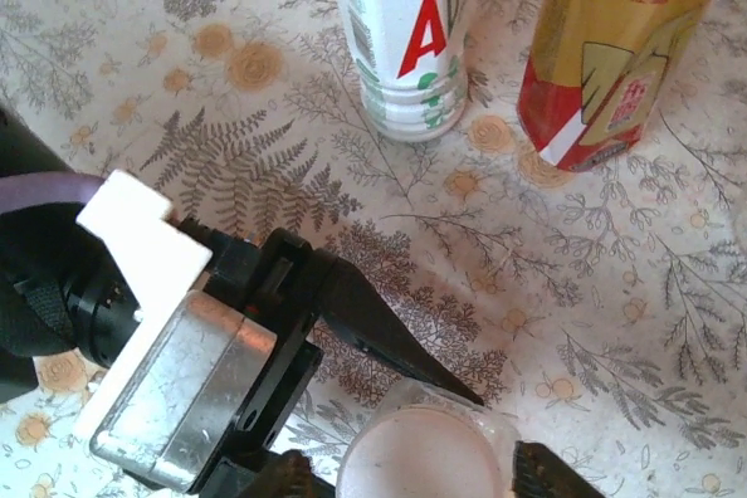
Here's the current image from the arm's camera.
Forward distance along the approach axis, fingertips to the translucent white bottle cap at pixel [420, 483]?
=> Around 1.1 cm forward.
